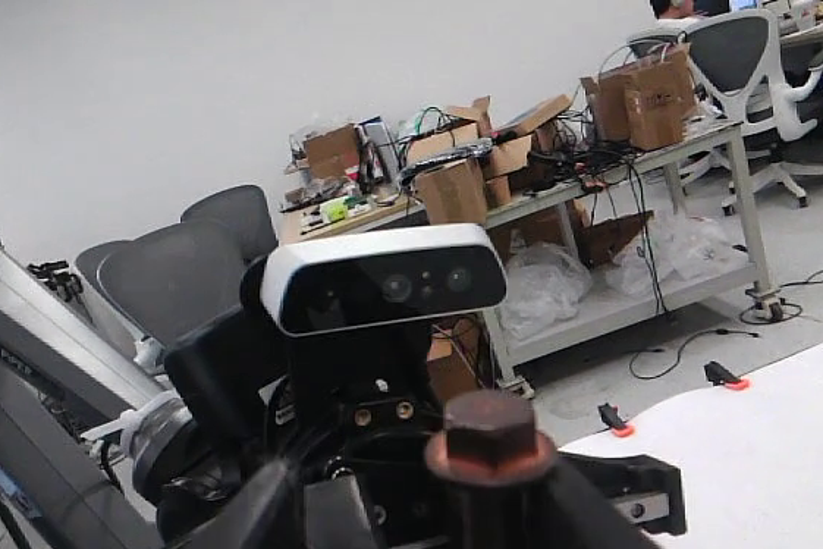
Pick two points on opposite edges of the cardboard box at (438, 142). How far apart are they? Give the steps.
Actual size: about 26.1 cm
Endpoints: (407, 154), (477, 128)
Size in pixels = sqrt((477 - 407)^2 + (154 - 128)^2) = 75 px
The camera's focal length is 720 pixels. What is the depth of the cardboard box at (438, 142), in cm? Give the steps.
Depth = focal length * actual size / size in pixels = 720 * 26.1 / 75 = 250.6 cm
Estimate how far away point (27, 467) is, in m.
0.392
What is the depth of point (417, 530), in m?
0.183
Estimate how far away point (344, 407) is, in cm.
20.1
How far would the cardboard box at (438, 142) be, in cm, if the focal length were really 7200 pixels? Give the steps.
Depth = focal length * actual size / size in pixels = 7200 * 26.1 / 75 = 2505.6 cm
